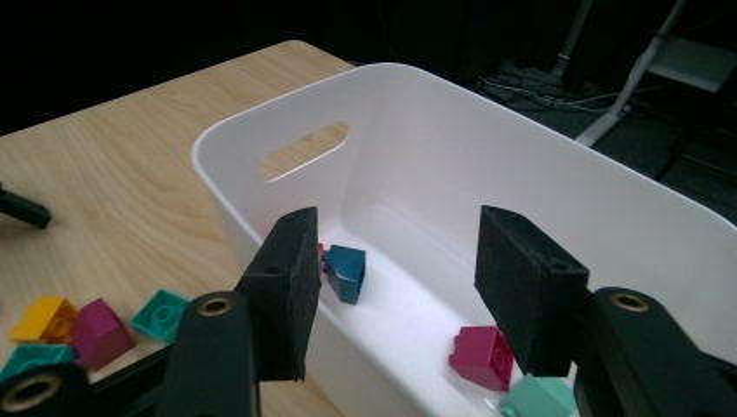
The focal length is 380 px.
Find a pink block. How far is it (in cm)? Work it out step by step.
Location: (101, 336)
Edge pixels: (80, 313), (112, 361)
Size in the image = √((112 - 80)² + (361 - 313)²) = 58 px
True size ≈ 4.0 cm
Depth = focal length × true size / size in the image = 380 × 4.0 / 58 = 26.2 cm
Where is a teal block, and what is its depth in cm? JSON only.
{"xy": [157, 318], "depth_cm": 27.3}
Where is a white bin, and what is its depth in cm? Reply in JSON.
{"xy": [438, 155], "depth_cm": 30.6}
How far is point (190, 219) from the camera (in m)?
0.36
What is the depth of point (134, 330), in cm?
28.5
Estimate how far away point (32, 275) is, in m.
0.31
